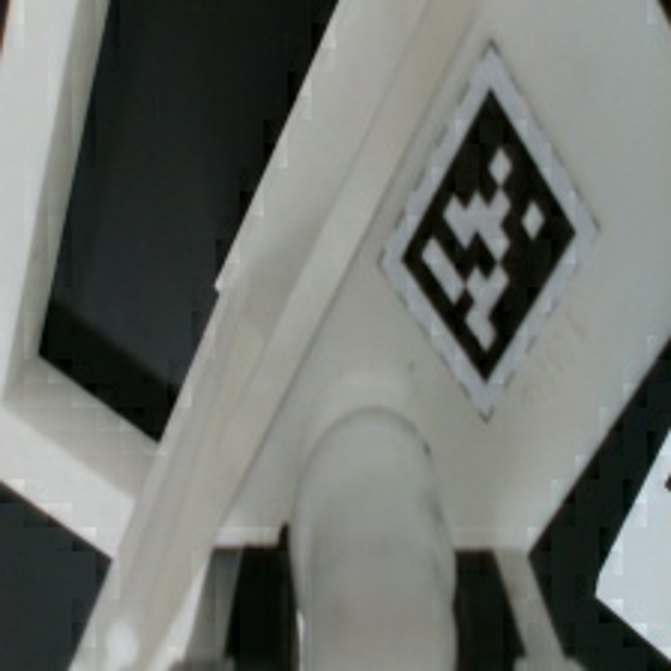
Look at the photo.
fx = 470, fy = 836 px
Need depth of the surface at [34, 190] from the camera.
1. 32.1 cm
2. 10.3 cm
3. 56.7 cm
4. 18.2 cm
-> 4. 18.2 cm
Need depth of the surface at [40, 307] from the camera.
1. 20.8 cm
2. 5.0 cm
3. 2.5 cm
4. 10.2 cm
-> 1. 20.8 cm
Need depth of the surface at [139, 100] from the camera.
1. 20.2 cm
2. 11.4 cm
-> 1. 20.2 cm
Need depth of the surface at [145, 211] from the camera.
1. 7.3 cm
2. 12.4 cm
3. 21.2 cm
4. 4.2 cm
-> 3. 21.2 cm
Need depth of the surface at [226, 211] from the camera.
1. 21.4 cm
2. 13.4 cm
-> 1. 21.4 cm
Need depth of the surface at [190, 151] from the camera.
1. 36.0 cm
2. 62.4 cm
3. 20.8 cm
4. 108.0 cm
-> 3. 20.8 cm
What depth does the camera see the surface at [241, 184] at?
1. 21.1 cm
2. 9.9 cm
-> 1. 21.1 cm
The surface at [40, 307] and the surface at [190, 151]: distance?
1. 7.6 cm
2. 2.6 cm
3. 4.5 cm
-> 1. 7.6 cm
